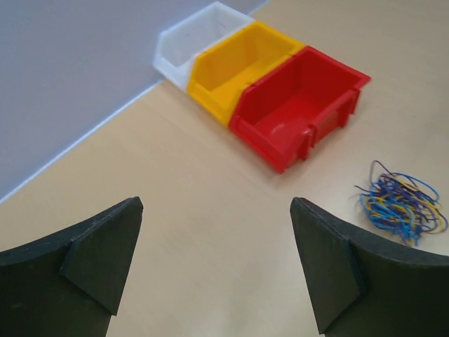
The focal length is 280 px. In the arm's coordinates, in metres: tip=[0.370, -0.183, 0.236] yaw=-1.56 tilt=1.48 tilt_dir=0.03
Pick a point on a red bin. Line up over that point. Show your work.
Red bin: pixel (289, 110)
Where the gripper would land: (256, 286)
Gap right in the picture ≈ 0.074 m
Gap up in the picture ≈ 0.277 m
Picture right, in the arm's axes = (cos(yaw), sin(yaw)) = (cos(-1.56), sin(-1.56)) = (0.011, -1.000)
Picture up, in the arm's axes = (-sin(yaw), cos(yaw)) = (1.000, 0.011)
Move = gap right · picture right + gap up · picture up = 0.074 · (0.011, -1.000) + 0.277 · (1.000, 0.011) = (0.278, -0.071) m
Target = tip + move = (0.370, -0.183) + (0.278, -0.071) = (0.648, -0.254) m
Length of the move = √(0.278² + (-0.071)²) = 0.287 m
Lined up before moving (within 0.02 m)? 0.287 ≥ 0.02, so no
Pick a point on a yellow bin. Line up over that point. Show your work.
Yellow bin: pixel (243, 57)
Where the gripper would land: (256, 286)
Gap right in the picture ≈ 0.005 m, after correcting for the viewing angle (in raw pixels, the point is left of the landing spot)
Gap up in the picture ≈ 0.398 m
Picture right, in the arm's axes = (cos(yaw), sin(yaw)) = (cos(-1.56), sin(-1.56)) = (0.011, -1.000)
Picture up, in the arm's axes = (-sin(yaw), cos(yaw)) = (1.000, 0.011)
Move = gap right · picture right + gap up · picture up = 0.005 · (0.011, -1.000) + 0.398 · (1.000, 0.011) = (0.398, -0.001) m
Target = tip + move = (0.370, -0.183) + (0.398, -0.001) = (0.768, -0.184) m
Length of the move = √(0.398² + (-0.001)²) = 0.398 m
Lined up before moving (within 0.02 m)? 0.398 ≥ 0.02, so no
